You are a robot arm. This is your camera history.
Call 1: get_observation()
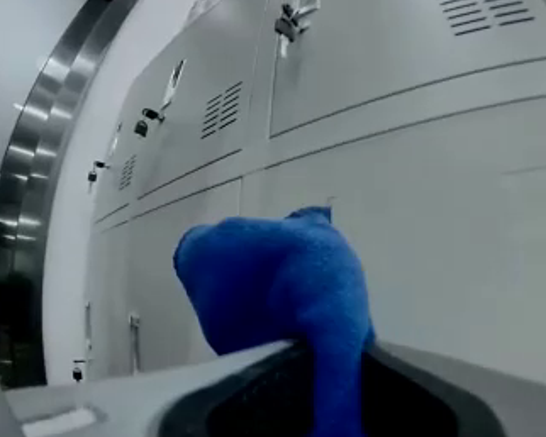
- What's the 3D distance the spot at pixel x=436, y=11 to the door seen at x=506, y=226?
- ~19.3 centimeters
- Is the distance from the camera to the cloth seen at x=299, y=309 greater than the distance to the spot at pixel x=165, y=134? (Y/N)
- N
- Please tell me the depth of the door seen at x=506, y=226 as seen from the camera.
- ~10.3 centimeters
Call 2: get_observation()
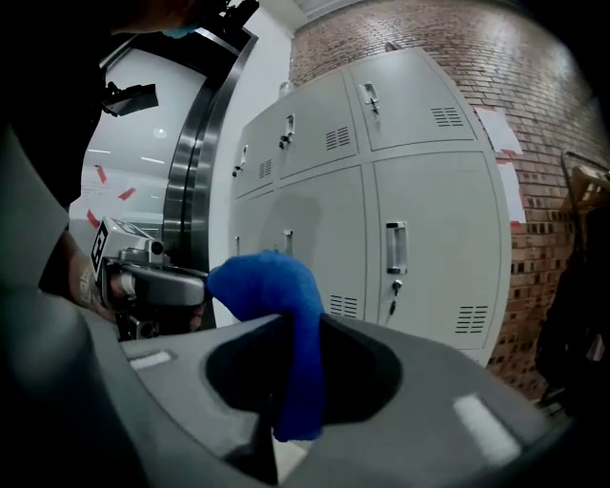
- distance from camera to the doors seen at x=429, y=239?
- ~23.2 centimeters
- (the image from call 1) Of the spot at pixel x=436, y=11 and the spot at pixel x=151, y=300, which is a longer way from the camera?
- The spot at pixel x=151, y=300
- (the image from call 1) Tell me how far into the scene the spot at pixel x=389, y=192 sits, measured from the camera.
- ~15.5 centimeters
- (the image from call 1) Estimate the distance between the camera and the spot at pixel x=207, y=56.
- ~38.7 centimeters
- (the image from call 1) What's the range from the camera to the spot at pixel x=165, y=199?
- ~34.9 centimeters
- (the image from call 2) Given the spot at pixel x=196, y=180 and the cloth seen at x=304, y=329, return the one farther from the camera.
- The spot at pixel x=196, y=180
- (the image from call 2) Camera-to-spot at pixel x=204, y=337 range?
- ~4.6 centimeters
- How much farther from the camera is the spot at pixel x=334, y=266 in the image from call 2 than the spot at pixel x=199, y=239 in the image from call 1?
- 21.6 centimeters
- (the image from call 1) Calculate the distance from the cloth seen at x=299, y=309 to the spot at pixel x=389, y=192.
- ~9.9 centimeters
